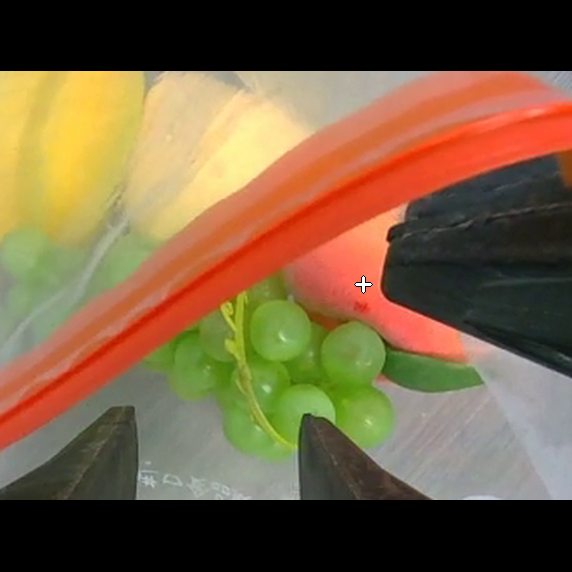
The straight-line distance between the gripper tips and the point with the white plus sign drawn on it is 6.1 centimetres.
